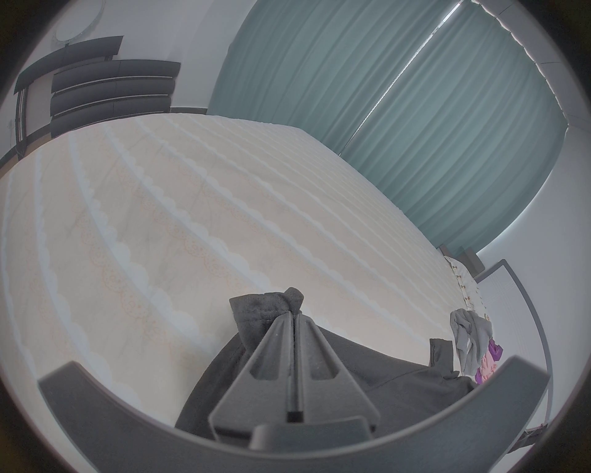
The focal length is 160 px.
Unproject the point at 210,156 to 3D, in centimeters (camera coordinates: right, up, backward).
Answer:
(-15.9, 14.9, -26.2)

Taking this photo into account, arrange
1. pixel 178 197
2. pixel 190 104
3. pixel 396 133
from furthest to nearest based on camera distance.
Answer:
pixel 190 104, pixel 396 133, pixel 178 197

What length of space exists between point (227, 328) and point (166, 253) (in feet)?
0.30

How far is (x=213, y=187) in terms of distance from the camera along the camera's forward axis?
216 mm

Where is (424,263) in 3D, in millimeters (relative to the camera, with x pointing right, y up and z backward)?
(541, -115, -546)

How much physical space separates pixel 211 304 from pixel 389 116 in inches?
61.12

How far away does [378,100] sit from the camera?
93.5cm

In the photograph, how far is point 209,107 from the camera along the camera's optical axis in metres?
1.54

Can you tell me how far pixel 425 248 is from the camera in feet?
2.37

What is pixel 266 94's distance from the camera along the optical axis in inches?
49.06

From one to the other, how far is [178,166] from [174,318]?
0.724 ft

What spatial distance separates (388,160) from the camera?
1.14 m

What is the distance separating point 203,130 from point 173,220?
31.1cm

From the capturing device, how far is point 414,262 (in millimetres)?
471

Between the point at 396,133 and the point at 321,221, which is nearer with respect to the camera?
the point at 321,221

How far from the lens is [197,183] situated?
20.4cm

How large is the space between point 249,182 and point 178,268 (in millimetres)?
190

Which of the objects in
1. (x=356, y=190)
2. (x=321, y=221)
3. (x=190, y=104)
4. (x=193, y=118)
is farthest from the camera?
(x=190, y=104)

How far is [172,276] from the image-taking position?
121mm

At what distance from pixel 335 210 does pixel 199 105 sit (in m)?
2.25

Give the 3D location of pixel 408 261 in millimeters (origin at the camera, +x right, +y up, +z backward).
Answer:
(358, -80, -439)

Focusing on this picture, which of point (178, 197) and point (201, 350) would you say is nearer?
point (201, 350)
